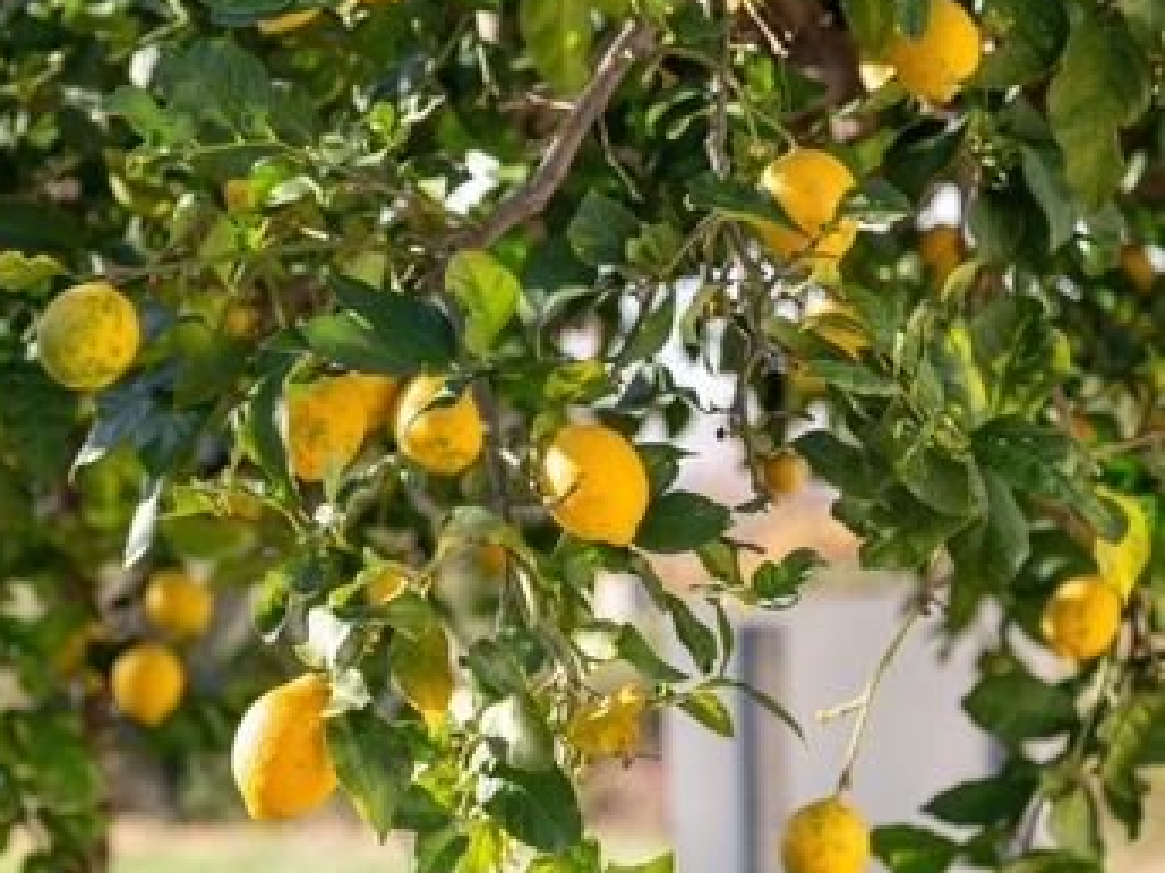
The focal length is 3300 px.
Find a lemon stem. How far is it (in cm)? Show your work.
Location: (881, 670)
Endpoints: (837, 793), (939, 551)
Size in the image = √((939 − 837)² + (793 − 551)²) = 263 px
Physical size ≈ 16.1 cm
Depth = focal length × physical size / size in the image = 3300 × 16.1 / 263 = 202.0 cm
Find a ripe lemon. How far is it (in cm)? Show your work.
Location: (283, 752)
Endpoints: (273, 816), (300, 677)
Size in the image = √((300 − 273)² + (816 − 677)²) = 142 px
Physical size ≈ 7.4 cm
Depth = focal length × physical size / size in the image = 3300 × 7.4 / 142 = 172.0 cm
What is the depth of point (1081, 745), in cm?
239.1
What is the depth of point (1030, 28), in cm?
195.6
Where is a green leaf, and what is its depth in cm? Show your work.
Location: (1098, 103)
Endpoints: (1088, 212), (1108, 15)
Size in the image = √((1108 − 1088)² + (212 − 15)²) = 198 px
Physical size ≈ 11.7 cm
Depth = focal length × physical size / size in the image = 3300 × 11.7 / 198 = 195.0 cm
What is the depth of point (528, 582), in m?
1.701
